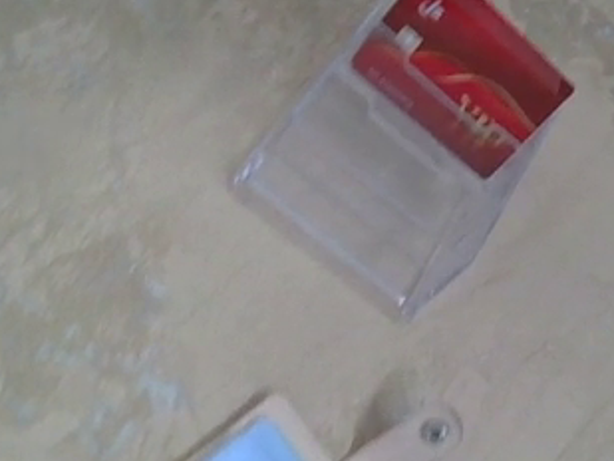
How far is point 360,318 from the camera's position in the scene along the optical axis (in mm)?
360

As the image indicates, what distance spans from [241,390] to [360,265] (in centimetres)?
8.8

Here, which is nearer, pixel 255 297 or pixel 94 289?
pixel 94 289

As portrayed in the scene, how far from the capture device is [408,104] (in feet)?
1.226

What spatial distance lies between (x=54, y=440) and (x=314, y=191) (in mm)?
164

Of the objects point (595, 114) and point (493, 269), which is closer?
point (493, 269)

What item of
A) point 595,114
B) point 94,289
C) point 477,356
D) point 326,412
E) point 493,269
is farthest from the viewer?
point 595,114

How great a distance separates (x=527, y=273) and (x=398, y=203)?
86 millimetres

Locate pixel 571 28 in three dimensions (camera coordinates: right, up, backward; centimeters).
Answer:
(18.3, 13.9, -52.7)

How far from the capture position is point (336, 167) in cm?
38.9

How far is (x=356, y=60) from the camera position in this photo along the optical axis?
0.373 meters

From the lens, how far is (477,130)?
0.372m

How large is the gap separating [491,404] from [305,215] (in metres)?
0.130

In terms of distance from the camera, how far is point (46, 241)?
1.021 feet

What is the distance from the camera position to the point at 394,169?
405 millimetres

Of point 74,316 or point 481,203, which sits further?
point 481,203

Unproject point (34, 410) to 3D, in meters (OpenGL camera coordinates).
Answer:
(-0.098, -0.065, -0.284)

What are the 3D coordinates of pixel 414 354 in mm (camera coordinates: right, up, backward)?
(51, -59, -365)

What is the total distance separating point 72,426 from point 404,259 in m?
0.176

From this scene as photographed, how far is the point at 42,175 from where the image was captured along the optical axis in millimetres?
321

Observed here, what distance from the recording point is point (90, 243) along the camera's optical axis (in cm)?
31.9

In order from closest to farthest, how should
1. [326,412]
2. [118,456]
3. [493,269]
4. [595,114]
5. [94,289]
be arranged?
1. [118,456]
2. [94,289]
3. [326,412]
4. [493,269]
5. [595,114]
